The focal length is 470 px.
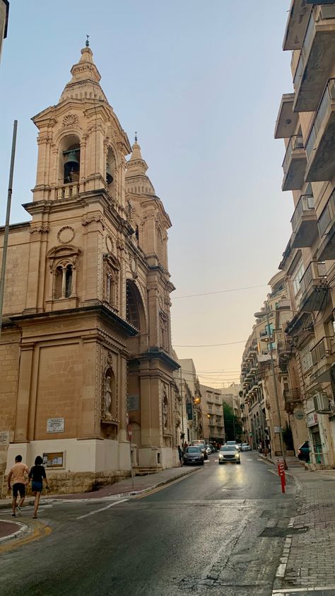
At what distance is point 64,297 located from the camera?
25078 millimetres

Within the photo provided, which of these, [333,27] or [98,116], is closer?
[333,27]

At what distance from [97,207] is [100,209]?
17 cm

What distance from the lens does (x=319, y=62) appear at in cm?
1570

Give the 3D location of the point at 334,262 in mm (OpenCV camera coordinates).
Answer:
(6535, -1368, 18562)

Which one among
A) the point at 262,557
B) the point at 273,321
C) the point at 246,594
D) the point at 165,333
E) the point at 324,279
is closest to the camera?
the point at 246,594

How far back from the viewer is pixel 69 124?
29062 mm

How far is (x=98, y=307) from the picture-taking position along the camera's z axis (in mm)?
23484

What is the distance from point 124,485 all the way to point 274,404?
35570 millimetres

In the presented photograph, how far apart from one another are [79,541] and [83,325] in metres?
15.9

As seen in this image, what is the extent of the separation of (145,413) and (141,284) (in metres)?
9.75

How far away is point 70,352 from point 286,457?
26.8 m

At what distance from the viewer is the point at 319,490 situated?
1456 cm

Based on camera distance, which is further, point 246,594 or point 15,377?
point 15,377

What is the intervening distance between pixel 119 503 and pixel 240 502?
13.1 ft

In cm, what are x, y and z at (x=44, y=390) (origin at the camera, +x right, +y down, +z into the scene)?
(-616, 461, 2373)

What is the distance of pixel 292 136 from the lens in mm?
22984

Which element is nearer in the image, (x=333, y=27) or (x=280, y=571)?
(x=280, y=571)

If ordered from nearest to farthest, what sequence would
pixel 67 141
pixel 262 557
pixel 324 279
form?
pixel 262 557
pixel 324 279
pixel 67 141

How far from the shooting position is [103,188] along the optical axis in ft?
86.8

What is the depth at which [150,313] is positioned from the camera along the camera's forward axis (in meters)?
37.4

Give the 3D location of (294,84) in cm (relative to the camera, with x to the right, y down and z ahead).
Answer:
(553, -928, 2069)

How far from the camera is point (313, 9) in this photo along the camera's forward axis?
49.3 ft
